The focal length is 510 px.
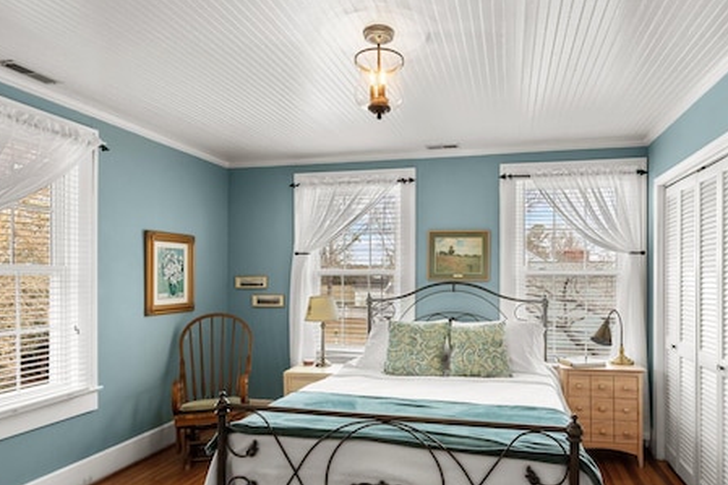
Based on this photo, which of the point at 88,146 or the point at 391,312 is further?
the point at 391,312

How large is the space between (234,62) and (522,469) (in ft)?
8.39

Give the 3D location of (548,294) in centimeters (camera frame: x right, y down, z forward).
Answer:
(166, 47, 439)

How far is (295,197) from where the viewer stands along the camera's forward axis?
513 cm

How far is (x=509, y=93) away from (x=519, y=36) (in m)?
0.80

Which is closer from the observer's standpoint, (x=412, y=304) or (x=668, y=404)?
(x=668, y=404)

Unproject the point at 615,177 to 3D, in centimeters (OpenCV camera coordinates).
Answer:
(218, -56, 424)

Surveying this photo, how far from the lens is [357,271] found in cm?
495

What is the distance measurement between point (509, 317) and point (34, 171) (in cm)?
361

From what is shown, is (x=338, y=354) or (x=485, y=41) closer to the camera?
(x=485, y=41)

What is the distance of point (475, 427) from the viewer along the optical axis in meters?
2.26

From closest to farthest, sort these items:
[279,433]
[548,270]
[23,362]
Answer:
[279,433] < [23,362] < [548,270]

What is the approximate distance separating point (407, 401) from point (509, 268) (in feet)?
6.78

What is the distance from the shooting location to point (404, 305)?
15.4 feet

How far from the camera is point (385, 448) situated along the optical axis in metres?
2.28

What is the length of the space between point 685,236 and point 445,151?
2147 mm

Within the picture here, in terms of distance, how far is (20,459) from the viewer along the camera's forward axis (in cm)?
323

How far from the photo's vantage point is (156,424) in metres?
4.34

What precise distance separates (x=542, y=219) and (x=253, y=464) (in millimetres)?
3170

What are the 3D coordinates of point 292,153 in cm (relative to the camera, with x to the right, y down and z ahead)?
(-66, -84, 501)

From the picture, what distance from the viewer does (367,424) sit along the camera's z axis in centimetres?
238

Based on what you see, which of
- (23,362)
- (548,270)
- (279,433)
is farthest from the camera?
(548,270)

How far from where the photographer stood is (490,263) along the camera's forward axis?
4521 mm
